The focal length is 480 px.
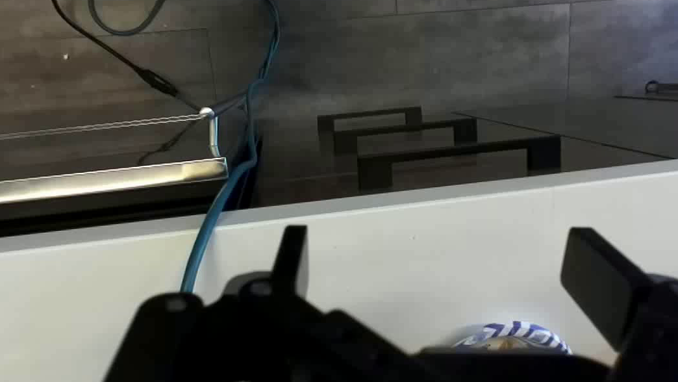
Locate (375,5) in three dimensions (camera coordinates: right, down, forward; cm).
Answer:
(14.0, -71.9, 185.2)

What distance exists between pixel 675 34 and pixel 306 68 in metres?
1.57

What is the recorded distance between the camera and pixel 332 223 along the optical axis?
370 mm

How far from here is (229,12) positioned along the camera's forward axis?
1.80 metres

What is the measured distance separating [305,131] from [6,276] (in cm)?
161.9

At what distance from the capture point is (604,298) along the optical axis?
5.23 inches

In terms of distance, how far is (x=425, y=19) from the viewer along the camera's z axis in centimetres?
188.6

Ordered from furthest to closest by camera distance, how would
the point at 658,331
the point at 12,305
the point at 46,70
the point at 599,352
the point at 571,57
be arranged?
the point at 571,57 > the point at 46,70 > the point at 599,352 > the point at 12,305 > the point at 658,331

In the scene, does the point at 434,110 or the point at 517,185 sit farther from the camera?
the point at 434,110

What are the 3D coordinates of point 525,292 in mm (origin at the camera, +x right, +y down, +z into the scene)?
(159, 86, 402)

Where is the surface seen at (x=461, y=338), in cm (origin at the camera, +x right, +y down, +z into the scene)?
(10.4, 12.5, 40.2)

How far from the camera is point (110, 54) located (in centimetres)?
179.1

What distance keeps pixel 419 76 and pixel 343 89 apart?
31.8cm

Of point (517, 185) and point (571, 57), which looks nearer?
point (517, 185)

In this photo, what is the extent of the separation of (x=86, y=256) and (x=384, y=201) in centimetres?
23.0

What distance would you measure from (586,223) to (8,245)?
1.503 ft

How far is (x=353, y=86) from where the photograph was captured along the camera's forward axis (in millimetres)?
1909

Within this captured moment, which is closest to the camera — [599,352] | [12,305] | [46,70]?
[12,305]

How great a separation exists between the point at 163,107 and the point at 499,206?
66.67 inches

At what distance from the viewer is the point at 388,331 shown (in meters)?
0.40

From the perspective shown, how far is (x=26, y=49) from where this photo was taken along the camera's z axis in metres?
1.76

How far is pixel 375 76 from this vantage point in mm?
1912

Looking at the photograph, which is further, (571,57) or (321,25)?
(571,57)
